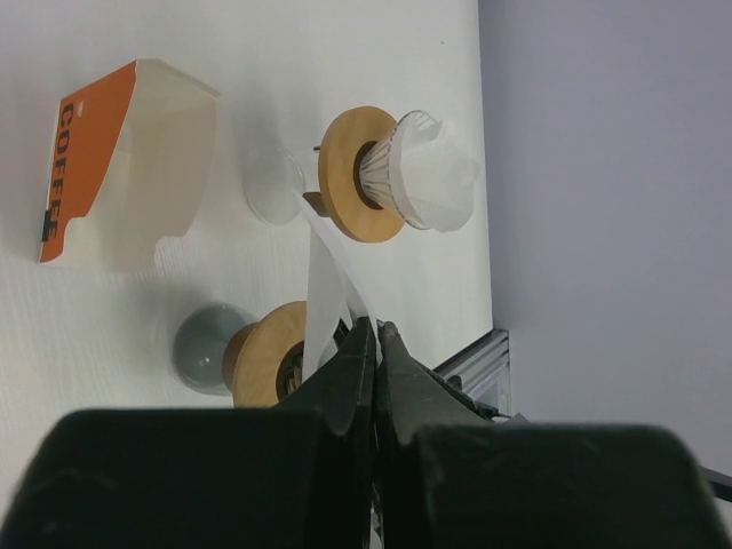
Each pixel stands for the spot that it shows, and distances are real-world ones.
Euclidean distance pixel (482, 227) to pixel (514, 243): 95mm
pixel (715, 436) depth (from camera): 743mm
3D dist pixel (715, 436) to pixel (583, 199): 455mm
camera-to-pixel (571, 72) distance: 766mm
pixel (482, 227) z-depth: 860mm
